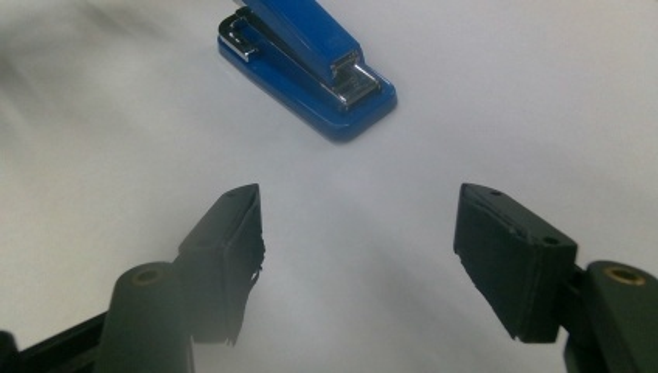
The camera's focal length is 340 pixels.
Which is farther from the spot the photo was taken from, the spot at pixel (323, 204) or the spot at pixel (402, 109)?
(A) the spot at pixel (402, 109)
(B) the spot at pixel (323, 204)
A
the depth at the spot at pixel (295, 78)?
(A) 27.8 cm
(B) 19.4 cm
B
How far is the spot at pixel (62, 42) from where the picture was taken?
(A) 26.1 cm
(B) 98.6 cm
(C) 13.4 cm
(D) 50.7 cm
A
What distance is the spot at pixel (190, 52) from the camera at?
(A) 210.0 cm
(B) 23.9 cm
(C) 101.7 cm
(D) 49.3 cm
B
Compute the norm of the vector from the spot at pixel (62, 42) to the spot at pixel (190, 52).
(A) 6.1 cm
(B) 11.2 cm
B
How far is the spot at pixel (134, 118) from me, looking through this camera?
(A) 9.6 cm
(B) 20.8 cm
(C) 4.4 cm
B
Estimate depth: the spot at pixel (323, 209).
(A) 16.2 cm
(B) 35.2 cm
A
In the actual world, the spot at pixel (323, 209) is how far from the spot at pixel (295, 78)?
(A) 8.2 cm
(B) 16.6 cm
A
